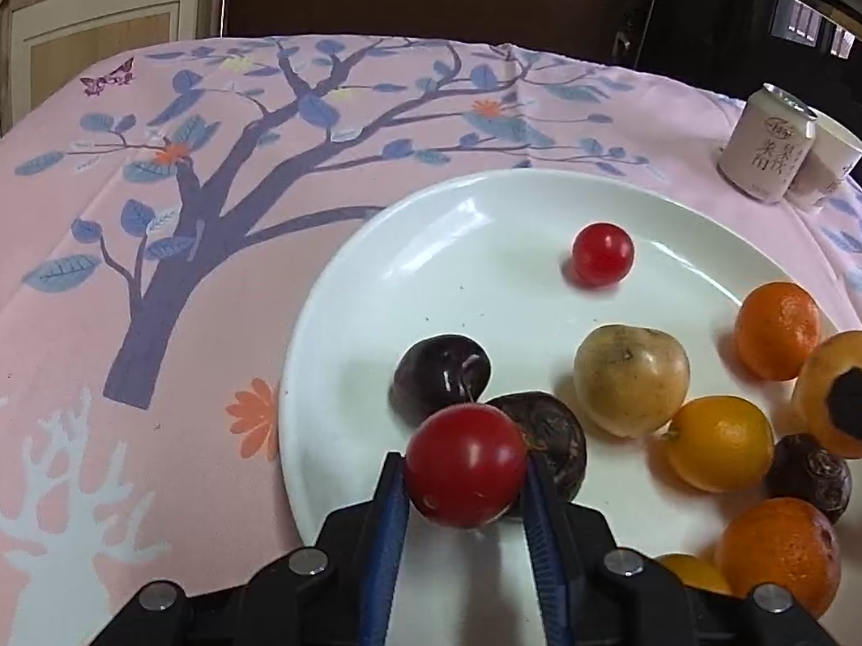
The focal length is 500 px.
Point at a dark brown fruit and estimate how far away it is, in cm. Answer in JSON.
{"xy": [553, 432], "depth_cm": 14.6}
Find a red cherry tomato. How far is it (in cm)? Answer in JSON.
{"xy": [463, 465], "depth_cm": 10.6}
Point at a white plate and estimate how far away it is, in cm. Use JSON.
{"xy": [468, 257], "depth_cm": 21.6}
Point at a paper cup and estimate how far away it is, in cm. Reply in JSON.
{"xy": [837, 150], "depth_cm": 31.1}
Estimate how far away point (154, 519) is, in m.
0.13
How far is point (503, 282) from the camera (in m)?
0.22
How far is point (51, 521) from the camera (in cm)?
12.0
